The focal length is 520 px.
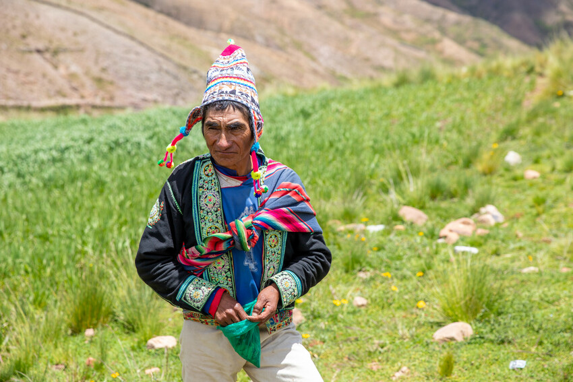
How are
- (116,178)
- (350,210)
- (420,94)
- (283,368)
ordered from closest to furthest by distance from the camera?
(283,368) → (350,210) → (116,178) → (420,94)

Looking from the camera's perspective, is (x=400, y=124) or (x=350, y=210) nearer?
(x=350, y=210)

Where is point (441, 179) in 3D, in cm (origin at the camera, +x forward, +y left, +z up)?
(622, -186, 14)

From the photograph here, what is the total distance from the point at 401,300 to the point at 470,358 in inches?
34.4

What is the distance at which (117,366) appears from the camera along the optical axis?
333cm

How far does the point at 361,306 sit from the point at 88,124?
44.2ft

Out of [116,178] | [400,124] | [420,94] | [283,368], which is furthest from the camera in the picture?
[420,94]

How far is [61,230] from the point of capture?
4.88m

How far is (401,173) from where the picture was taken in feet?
22.2

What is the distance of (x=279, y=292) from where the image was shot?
1980mm

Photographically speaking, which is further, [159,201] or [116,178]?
[116,178]

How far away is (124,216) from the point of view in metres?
5.14

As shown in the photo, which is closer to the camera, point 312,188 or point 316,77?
point 312,188

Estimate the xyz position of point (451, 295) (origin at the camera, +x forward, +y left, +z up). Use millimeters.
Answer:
(3707, -1180, -748)

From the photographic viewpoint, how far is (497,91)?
403 inches

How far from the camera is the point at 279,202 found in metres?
2.07

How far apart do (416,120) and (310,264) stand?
305 inches

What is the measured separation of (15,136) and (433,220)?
1232 cm

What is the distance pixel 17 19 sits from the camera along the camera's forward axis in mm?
40781

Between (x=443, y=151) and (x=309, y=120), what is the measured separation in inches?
143

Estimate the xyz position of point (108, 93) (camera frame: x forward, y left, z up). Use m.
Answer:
(40.28, 13.87, 7.60)

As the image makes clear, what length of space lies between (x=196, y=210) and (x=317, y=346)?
1934 millimetres

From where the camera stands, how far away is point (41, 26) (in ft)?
137
